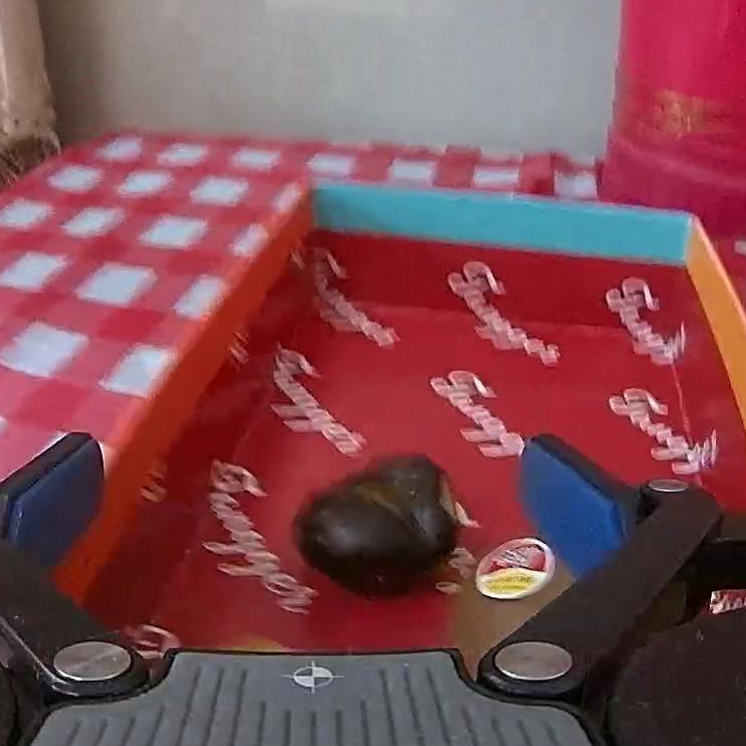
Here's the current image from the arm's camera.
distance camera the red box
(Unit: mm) 303mm.
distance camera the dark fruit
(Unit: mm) 179mm.
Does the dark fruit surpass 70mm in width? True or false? False.
